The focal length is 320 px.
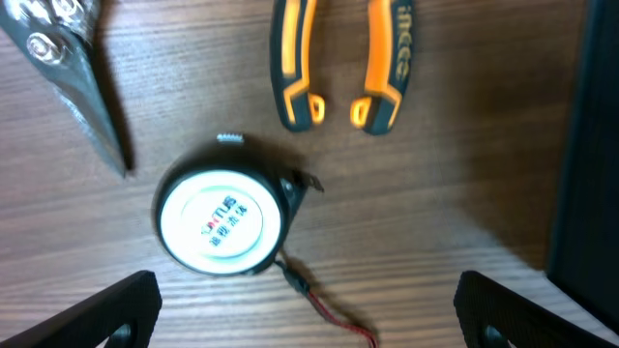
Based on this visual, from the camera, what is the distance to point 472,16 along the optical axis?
134 millimetres

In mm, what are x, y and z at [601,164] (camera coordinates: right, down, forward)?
(130, -5, 139)

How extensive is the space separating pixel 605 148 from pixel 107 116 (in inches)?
8.54

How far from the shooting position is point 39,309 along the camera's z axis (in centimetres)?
17.2

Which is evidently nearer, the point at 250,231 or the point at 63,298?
the point at 250,231

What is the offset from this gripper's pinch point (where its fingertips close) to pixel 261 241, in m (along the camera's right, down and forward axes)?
(-0.018, -0.008, 0.029)

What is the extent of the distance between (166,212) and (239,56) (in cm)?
7.2

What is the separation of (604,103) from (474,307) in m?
0.118

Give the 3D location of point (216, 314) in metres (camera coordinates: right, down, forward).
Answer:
(-0.053, 0.079, 0.178)

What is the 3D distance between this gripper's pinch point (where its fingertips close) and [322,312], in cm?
9.6

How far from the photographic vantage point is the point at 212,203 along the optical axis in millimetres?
117

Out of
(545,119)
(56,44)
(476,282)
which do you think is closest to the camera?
(476,282)

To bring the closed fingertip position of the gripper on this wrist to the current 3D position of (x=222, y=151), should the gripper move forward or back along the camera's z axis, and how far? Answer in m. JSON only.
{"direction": "forward", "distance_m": 0.027}

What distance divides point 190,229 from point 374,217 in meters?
0.090

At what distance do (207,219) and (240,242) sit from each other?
0.016 m

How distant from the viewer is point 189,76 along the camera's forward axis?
0.450ft

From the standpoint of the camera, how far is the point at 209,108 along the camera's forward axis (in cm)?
14.2

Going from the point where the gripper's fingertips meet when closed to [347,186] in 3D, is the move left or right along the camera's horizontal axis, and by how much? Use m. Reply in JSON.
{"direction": "right", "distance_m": 0.019}

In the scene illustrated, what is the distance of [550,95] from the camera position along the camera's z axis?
146 mm

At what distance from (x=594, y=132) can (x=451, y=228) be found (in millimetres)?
76

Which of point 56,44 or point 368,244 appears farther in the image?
point 368,244

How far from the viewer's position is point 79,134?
143mm

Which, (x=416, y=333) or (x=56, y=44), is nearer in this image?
(x=56, y=44)

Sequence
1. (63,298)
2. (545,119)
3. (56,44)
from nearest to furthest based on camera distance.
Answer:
(56,44) < (545,119) < (63,298)

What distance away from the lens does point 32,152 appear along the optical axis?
14.5cm

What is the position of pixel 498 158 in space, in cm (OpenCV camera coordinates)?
(9.3, -0.8, 15.4)

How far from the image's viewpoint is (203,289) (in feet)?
0.564
